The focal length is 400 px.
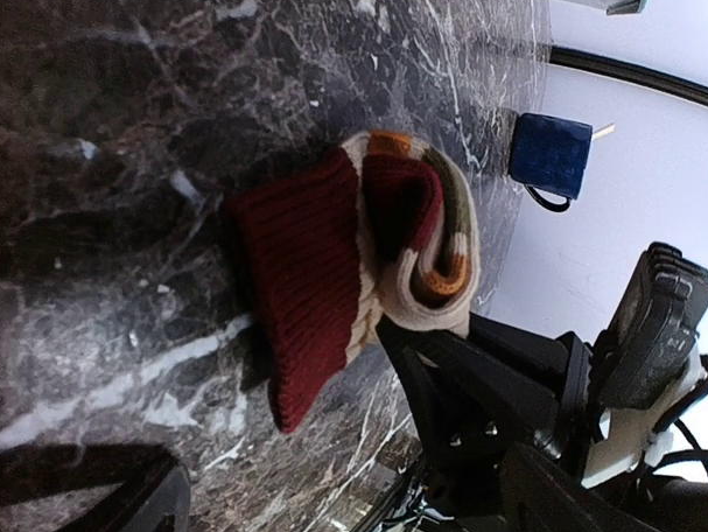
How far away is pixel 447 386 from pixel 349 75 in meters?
0.134

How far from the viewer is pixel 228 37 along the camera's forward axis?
2.80 inches

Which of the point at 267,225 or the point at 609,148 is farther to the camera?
the point at 609,148

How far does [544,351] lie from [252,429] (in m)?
0.124

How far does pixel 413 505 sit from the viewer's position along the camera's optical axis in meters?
0.492

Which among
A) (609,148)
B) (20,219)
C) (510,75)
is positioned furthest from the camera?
(609,148)

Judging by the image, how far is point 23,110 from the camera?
0.138 feet

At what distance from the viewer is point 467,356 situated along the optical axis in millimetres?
150

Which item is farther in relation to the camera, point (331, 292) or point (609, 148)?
point (609, 148)

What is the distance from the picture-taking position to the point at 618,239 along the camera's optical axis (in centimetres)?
63.4

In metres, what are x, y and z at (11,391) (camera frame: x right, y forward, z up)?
(-0.060, 0.050, -0.022)

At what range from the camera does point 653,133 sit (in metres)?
0.608

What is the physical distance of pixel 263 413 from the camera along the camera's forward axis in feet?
0.417

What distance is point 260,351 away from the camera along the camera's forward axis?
11.6 cm

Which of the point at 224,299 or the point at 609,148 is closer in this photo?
the point at 224,299

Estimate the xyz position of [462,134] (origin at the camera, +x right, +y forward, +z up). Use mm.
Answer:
(67, 231, 80)

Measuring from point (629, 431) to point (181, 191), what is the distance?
163 mm

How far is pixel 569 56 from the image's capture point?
25.72 inches

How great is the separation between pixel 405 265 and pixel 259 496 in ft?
0.371

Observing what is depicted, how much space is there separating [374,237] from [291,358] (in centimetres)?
4.8

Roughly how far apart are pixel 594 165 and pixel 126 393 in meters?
0.807

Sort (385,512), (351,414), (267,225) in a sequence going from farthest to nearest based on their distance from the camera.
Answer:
(385,512) → (351,414) → (267,225)

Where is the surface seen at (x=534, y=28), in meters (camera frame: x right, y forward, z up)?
(0.226, 0.401, 0.291)
